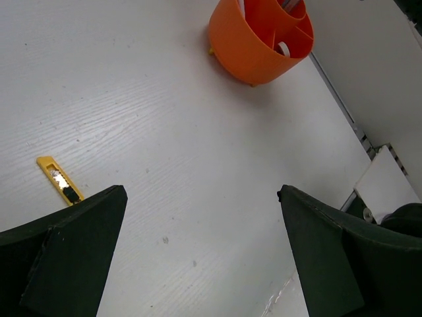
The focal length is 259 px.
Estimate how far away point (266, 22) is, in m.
0.347
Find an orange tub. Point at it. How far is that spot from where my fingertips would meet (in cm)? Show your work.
Where the fingertips would meet: pixel (202, 190), depth ≈ 14.9 cm
Orange tub: pixel (250, 45), depth ≈ 33.9 cm
Forward = object depth − fingertip depth = 33.9 − 14.9 = 19.0 cm
Right of the fingertips ≈ 5.6 cm
Down from the fingertips ≈ -16.9 cm
Total distance = √(forward² + right² + down²) = √(19.0² + 5.6² + (-16.9)²) = 26.0 cm
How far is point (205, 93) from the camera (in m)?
0.383
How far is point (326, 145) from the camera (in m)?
0.497
